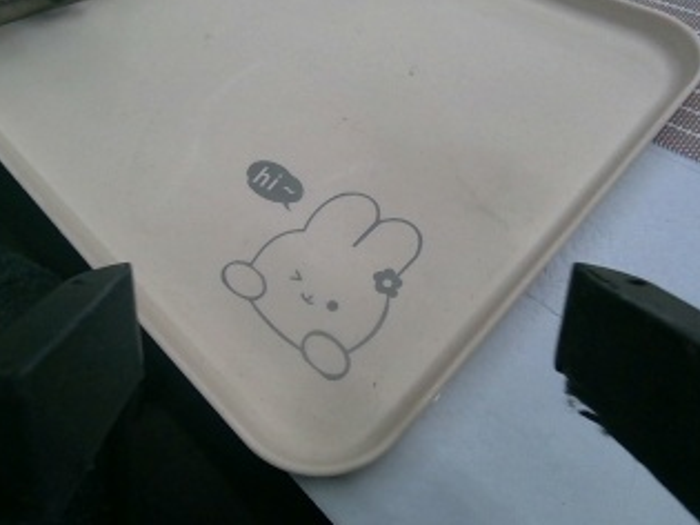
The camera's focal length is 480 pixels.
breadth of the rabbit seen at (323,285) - 0.065 meters
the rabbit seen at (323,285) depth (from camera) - 0.196 meters
